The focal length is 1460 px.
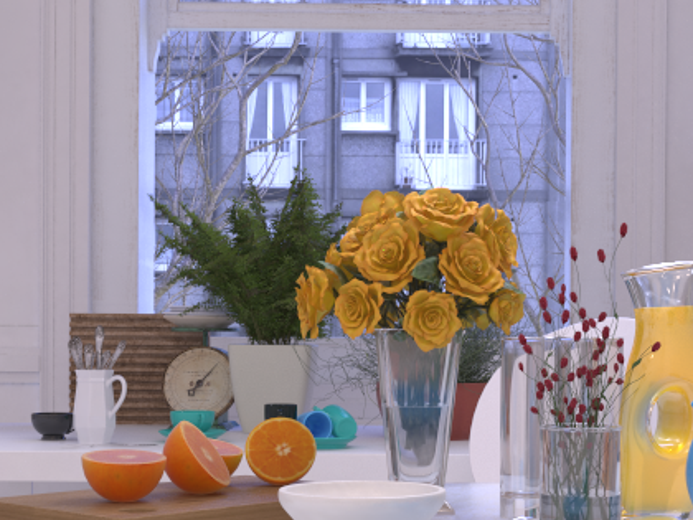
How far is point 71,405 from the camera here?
3.15m

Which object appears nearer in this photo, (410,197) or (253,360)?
(410,197)

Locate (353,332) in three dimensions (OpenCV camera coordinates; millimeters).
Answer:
(8, 72, 1458)

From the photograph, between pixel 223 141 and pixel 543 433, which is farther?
pixel 223 141

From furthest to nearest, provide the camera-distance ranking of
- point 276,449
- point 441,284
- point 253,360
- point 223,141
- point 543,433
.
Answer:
point 223,141 → point 253,360 → point 276,449 → point 441,284 → point 543,433

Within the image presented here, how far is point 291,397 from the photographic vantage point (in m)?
2.85

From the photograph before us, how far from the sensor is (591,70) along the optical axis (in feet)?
11.3

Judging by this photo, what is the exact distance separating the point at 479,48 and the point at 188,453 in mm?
5528

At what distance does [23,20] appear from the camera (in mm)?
3522

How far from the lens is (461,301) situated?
1.62m

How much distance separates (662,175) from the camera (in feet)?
11.1

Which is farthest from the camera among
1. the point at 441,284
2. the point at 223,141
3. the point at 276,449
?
the point at 223,141

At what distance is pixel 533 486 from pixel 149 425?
1770mm

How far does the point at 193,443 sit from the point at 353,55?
5.48m

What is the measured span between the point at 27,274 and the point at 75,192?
8.8 inches

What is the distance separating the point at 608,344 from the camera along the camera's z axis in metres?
1.50

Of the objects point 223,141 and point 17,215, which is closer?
point 17,215

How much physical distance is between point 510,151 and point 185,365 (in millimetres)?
3982

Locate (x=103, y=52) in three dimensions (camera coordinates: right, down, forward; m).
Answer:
(-0.57, -0.49, 3.54)

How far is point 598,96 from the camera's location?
3448 millimetres

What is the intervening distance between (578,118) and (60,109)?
3.97 feet

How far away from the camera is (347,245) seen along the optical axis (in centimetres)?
152

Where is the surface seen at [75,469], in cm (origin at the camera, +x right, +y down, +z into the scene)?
(-45, 35, 243)
